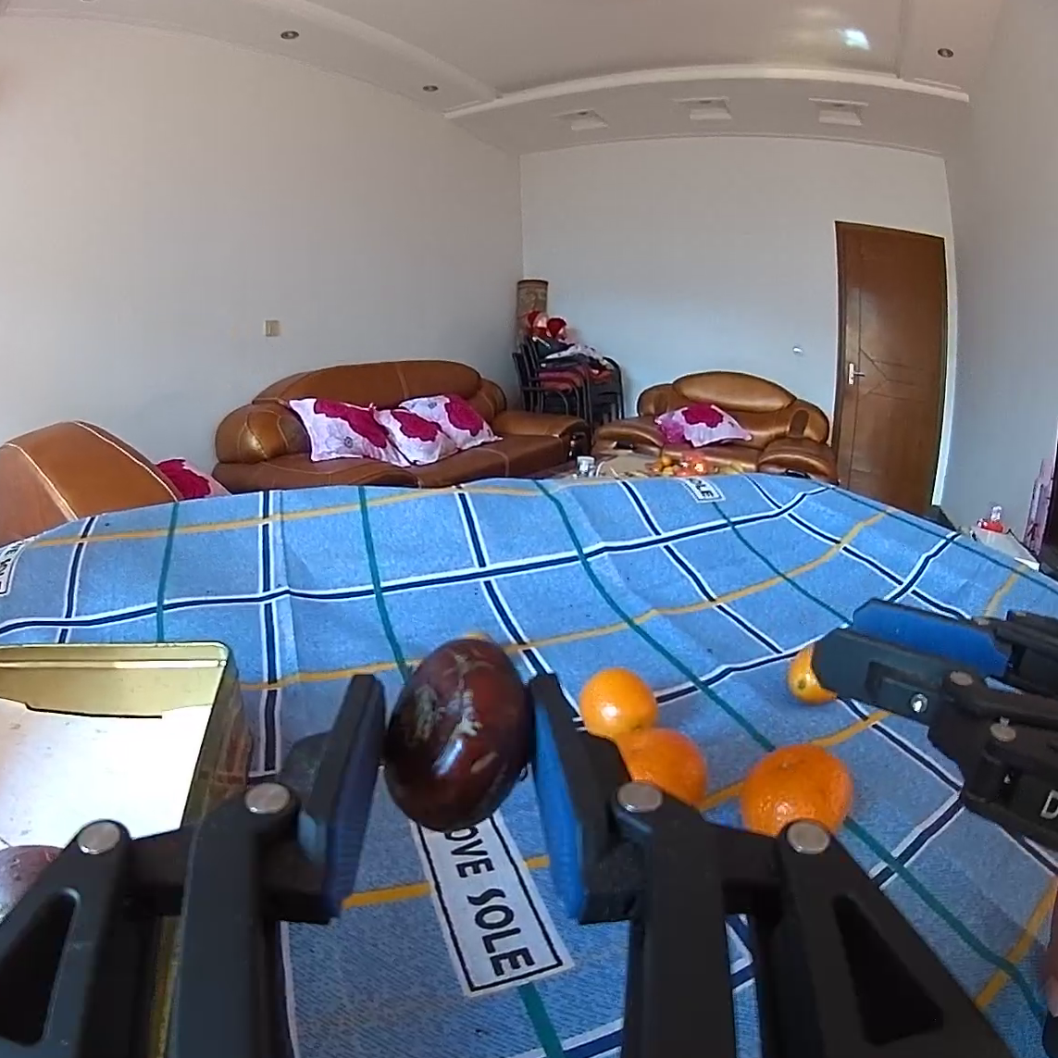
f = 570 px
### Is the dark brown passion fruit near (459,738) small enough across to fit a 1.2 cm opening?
no

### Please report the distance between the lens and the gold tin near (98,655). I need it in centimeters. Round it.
25 cm

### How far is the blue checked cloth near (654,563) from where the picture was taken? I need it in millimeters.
423 mm

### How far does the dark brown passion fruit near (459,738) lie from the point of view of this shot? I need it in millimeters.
100 mm

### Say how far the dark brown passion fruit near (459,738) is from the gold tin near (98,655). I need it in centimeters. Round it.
23 cm

